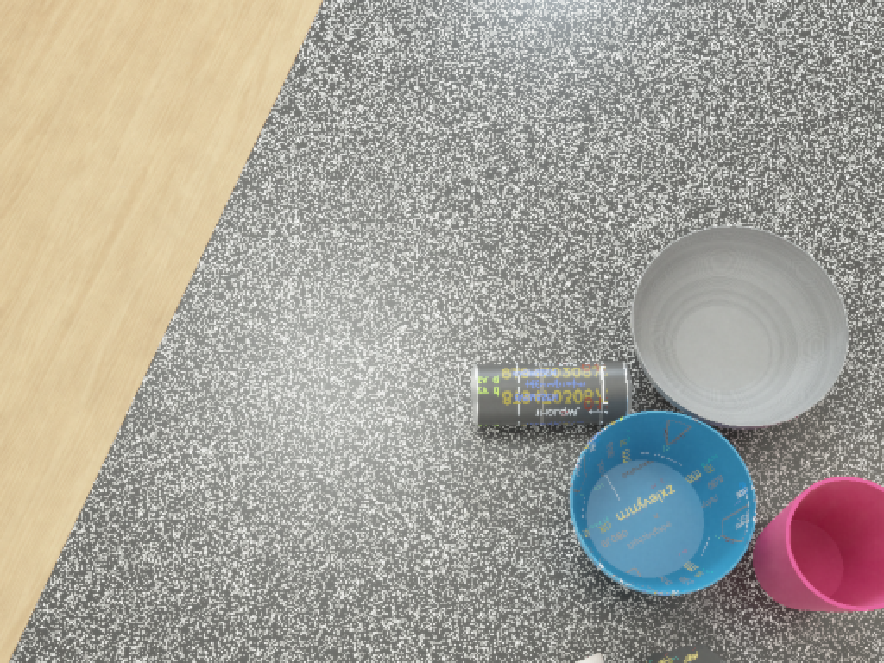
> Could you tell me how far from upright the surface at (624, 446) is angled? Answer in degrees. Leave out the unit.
17
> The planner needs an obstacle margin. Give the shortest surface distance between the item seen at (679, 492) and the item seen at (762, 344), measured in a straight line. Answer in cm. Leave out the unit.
1.0
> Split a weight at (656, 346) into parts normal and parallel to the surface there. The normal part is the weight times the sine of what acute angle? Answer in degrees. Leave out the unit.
51
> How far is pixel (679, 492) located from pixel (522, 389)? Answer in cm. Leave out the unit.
16.3
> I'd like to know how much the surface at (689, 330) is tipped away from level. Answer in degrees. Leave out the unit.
1
